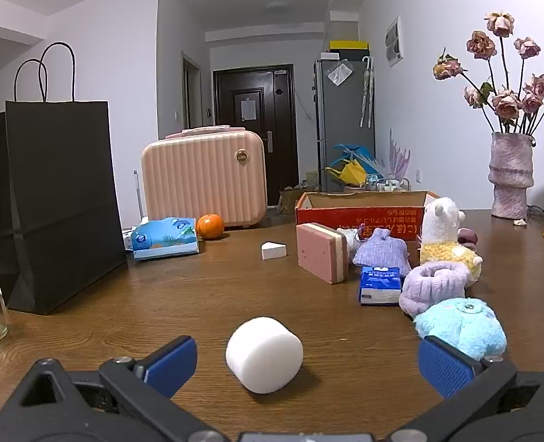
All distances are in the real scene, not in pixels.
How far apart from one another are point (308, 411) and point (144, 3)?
138.34 inches

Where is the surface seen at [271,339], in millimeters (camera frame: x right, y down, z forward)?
(-1, 93, 263)

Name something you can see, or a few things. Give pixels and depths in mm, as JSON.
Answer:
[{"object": "counter", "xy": [171, 296], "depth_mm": 497}, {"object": "white sponge", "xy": [264, 355], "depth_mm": 259}]

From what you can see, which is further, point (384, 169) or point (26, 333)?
point (384, 169)

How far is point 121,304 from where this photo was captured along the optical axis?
0.478 meters

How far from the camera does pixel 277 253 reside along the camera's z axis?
0.629 meters

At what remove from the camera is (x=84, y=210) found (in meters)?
0.558

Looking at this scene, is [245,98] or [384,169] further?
[245,98]

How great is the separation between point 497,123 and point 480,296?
1.109 meters

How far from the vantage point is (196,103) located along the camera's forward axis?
425.4 cm

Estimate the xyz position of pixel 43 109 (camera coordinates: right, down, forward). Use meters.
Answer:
(-0.370, -0.186, 0.450)

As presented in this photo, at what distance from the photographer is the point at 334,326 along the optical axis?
376mm

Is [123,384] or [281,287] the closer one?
[123,384]

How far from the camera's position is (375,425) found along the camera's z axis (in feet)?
0.725

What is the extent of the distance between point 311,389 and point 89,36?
366.7cm

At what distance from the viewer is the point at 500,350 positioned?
0.256 m

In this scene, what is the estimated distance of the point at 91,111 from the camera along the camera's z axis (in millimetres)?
571

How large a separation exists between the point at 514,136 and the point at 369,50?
2.859 meters
